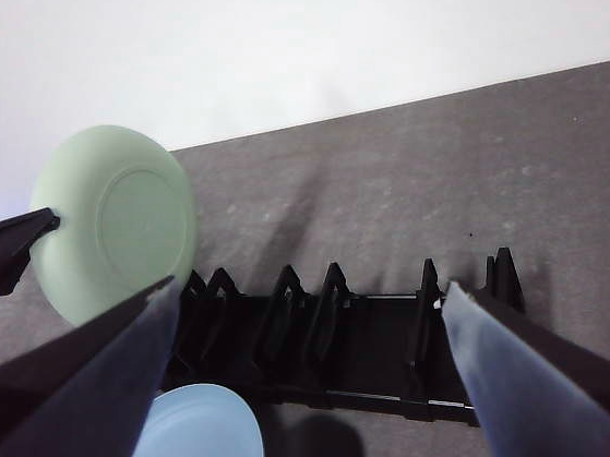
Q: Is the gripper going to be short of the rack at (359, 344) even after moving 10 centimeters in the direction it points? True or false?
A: True.
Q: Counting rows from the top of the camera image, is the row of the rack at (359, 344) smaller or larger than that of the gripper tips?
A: Larger.
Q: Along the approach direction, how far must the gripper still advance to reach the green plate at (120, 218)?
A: 27.5 centimeters.
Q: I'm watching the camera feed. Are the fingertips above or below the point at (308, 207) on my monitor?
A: Below.
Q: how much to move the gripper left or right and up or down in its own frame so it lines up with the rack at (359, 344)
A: 4.6 centimeters right, then 23.8 centimeters down.
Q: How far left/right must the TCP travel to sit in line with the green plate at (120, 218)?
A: 16.6 centimeters left.
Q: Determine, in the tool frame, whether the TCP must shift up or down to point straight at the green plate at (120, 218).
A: Down.
